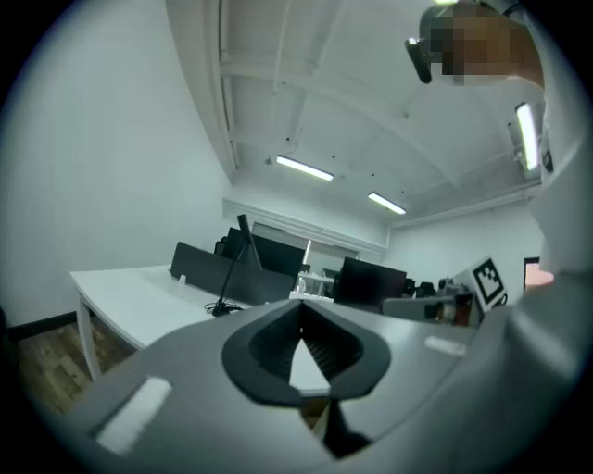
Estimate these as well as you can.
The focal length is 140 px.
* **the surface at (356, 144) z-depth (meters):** 2.44
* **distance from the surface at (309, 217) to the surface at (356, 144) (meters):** 2.26
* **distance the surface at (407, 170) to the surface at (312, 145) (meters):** 2.24
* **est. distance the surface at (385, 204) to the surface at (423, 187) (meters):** 1.19
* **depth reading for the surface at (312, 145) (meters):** 2.78
